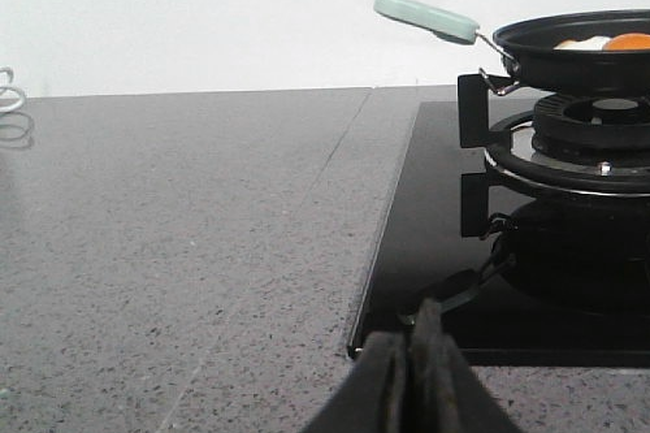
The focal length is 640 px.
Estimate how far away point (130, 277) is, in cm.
33.0
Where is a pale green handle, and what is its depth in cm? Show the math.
Pixel: (449, 25)
Edges: (376, 1), (475, 34)
Size in the image = sqrt((475 - 376)^2 + (34 - 1)^2) = 104 px
Actual size: about 6.2 cm
Depth = focal length * actual size / size in the image = 640 * 6.2 / 104 = 38.2 cm
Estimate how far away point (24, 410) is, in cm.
23.8
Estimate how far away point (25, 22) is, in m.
0.71
